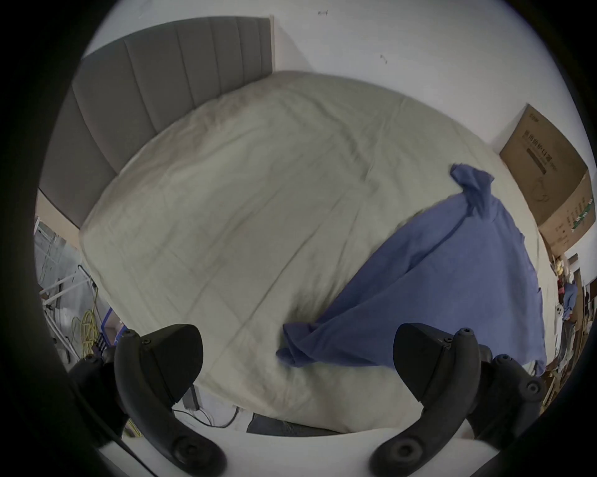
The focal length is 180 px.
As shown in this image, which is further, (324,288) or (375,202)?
(375,202)

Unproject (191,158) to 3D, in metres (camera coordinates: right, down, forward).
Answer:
(-0.194, -0.147, 0.260)

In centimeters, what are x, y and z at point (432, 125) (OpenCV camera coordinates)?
(46.8, -39.8, 41.3)

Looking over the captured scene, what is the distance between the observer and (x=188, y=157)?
26.2 cm

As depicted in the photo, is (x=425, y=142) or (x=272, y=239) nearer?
(x=272, y=239)

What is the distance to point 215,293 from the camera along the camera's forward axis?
0.16 metres

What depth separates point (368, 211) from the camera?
0.690 feet

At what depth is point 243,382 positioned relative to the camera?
4.62 inches

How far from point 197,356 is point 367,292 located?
0.15 meters

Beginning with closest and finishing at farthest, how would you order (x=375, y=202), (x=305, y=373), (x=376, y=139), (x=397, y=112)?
(x=305, y=373)
(x=375, y=202)
(x=376, y=139)
(x=397, y=112)

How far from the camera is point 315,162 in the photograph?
0.25m

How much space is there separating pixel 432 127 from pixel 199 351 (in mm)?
749

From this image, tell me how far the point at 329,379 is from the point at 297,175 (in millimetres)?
244

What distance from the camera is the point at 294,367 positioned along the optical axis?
0.13m

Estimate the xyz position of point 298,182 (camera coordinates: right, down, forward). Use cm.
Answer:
(0.0, -7.6, 22.9)

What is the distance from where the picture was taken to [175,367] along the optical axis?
0.161 ft

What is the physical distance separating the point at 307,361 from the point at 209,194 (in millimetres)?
230

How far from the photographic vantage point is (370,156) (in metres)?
0.27

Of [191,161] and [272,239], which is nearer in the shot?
[272,239]

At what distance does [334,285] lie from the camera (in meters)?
0.16

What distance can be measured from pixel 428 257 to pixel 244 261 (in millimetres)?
211

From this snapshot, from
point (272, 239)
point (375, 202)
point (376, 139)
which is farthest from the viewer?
point (376, 139)

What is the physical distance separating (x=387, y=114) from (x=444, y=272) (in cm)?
46.8
